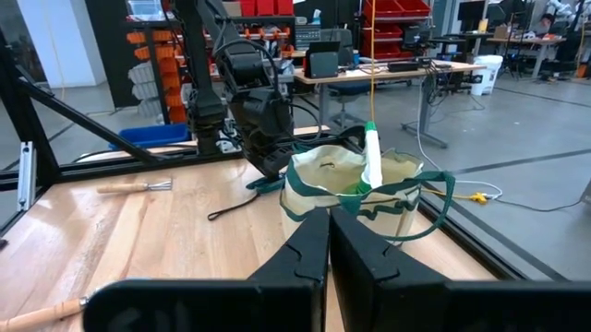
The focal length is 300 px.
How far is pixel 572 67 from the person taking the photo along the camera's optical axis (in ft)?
17.417

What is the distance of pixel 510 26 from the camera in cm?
493.6

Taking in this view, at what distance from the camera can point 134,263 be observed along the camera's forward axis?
0.448 m

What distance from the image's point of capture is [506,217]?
1.903 meters

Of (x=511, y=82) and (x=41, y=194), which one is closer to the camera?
(x=41, y=194)

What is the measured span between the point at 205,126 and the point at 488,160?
2741mm

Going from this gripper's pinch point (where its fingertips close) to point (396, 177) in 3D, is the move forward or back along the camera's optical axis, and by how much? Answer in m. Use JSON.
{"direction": "forward", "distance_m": 0.308}

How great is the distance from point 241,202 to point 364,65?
2.501 metres

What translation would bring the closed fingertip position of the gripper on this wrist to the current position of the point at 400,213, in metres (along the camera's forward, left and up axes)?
(0.283, -0.126, -0.043)

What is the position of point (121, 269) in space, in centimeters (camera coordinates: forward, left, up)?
(43.7, 26.0, -15.2)

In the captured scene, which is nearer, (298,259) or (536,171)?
(298,259)

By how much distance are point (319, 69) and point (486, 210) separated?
155.4 centimetres

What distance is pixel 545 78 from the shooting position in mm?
5509

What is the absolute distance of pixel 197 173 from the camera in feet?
2.347

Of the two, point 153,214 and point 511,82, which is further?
point 511,82

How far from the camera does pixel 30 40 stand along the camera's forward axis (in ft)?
14.670

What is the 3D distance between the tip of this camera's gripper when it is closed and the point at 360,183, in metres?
0.295

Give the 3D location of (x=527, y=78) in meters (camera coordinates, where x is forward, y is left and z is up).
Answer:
(5.579, -4.385, 1.682)

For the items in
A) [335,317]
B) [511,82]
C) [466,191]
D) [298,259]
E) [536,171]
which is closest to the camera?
[298,259]

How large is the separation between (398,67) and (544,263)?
5.817ft

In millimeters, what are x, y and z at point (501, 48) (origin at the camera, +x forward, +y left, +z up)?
(5355, -3736, 2169)

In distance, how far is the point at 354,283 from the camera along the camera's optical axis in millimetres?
72

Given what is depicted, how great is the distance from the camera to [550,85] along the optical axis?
16.879 feet

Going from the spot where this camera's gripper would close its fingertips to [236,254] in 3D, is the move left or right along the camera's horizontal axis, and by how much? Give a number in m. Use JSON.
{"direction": "left", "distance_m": 0.103}

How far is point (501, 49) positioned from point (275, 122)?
649.6 centimetres

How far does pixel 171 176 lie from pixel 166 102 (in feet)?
7.040

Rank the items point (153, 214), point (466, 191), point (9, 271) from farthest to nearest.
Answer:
1. point (466, 191)
2. point (153, 214)
3. point (9, 271)
